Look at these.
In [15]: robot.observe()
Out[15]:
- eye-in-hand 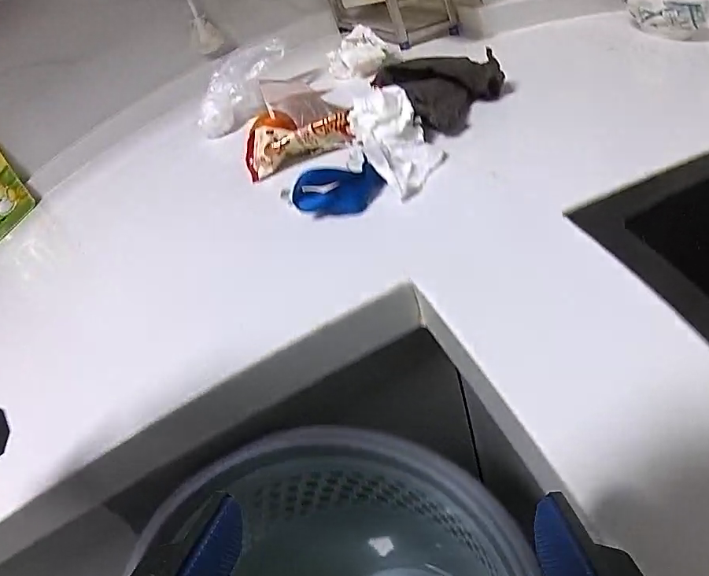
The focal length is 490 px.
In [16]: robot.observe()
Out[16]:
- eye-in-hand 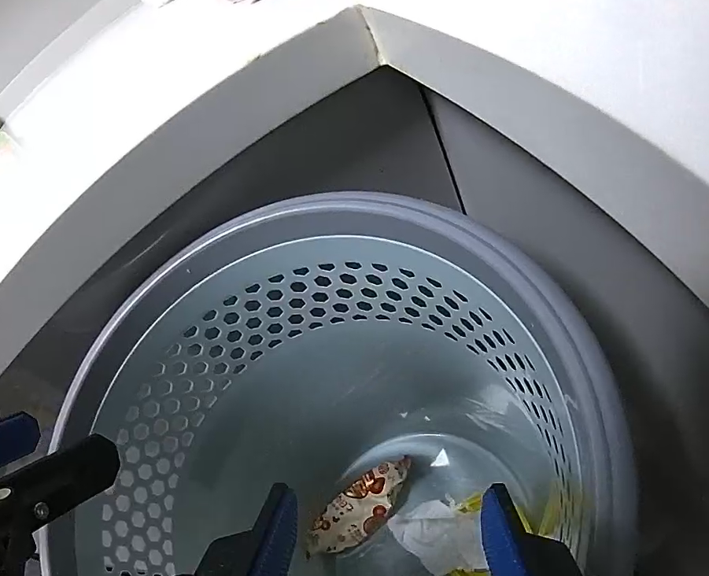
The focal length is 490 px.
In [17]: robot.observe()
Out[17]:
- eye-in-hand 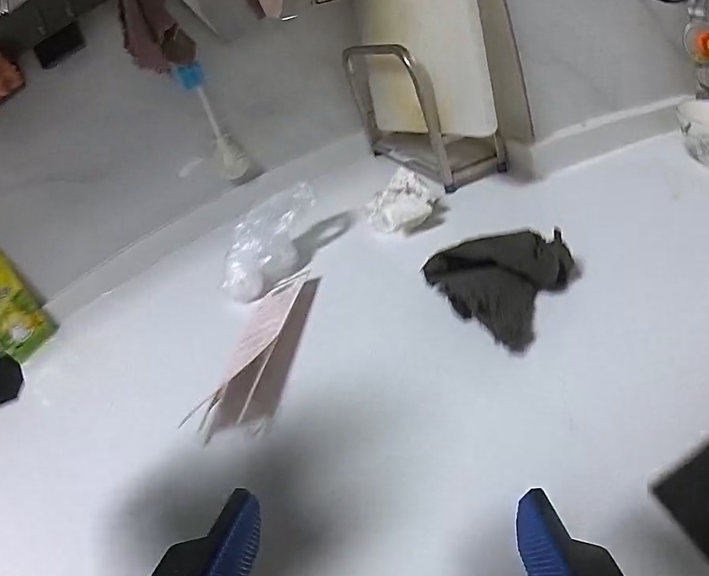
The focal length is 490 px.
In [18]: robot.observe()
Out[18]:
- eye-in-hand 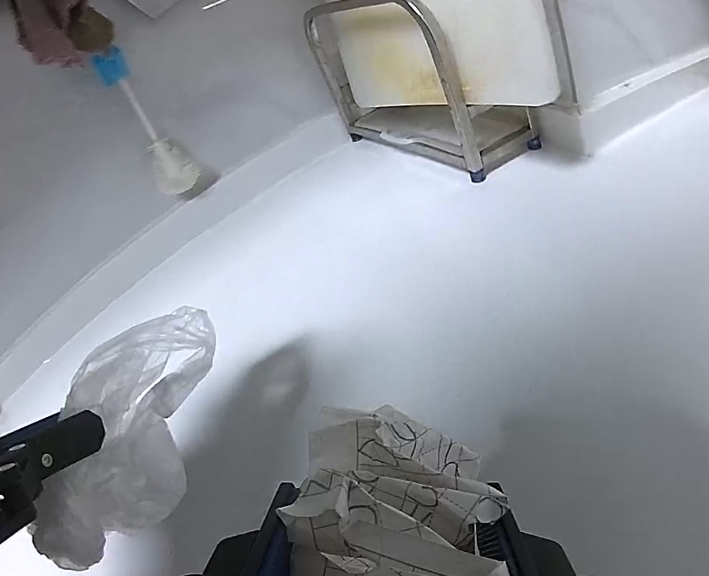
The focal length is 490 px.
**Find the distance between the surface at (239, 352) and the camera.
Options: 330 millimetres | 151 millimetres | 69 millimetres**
330 millimetres

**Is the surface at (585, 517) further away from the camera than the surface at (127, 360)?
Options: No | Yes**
No

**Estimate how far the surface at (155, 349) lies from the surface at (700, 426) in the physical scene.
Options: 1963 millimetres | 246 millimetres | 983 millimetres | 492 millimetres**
246 millimetres

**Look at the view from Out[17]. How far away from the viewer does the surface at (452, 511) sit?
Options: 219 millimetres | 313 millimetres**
219 millimetres

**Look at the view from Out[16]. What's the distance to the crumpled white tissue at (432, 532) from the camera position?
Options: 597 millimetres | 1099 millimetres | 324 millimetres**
324 millimetres

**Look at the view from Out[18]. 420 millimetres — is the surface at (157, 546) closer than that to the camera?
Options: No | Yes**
Yes

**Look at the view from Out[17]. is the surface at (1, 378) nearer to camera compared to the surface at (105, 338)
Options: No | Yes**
Yes

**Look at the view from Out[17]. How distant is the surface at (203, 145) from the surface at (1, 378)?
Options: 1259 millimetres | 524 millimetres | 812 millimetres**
524 millimetres

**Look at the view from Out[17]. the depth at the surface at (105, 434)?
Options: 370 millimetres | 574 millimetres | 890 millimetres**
370 millimetres

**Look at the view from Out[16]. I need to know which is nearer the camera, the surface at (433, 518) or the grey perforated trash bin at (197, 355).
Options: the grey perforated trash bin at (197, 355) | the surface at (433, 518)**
the grey perforated trash bin at (197, 355)

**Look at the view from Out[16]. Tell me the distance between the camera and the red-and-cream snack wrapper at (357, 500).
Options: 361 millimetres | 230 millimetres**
361 millimetres

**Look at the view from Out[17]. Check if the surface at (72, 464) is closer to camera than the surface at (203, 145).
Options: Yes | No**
Yes

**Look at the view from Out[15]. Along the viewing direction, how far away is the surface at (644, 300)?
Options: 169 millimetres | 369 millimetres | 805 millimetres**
169 millimetres

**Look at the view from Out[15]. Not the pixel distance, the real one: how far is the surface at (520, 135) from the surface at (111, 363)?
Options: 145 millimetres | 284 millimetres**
284 millimetres

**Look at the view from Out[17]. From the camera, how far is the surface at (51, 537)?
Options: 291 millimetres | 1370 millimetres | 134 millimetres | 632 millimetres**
291 millimetres

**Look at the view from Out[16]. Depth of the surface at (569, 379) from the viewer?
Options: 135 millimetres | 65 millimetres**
135 millimetres

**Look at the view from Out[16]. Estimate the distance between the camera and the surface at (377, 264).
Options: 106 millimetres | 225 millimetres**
225 millimetres

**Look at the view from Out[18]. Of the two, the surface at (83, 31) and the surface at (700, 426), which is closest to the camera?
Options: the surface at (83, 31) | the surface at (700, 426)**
the surface at (700, 426)

